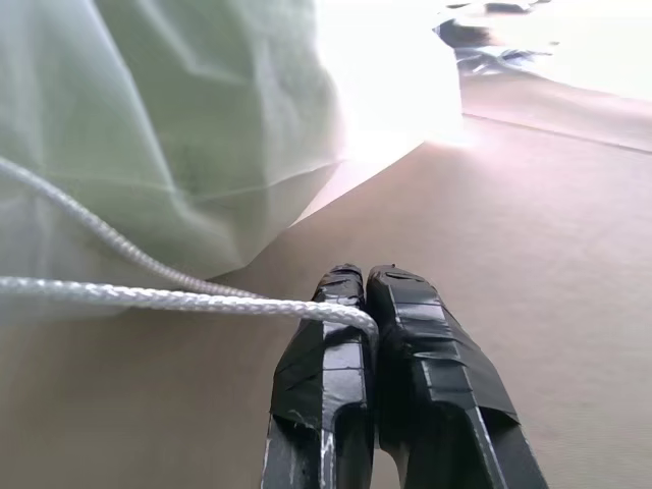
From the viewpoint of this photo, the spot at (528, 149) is 10 inches away.
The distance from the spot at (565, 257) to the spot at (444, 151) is 4 inches.
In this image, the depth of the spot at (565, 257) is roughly 7 inches.
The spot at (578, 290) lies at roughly 6 inches from the camera.
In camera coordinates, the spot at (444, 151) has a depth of 10 inches.
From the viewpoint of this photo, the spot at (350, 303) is 3 inches away.
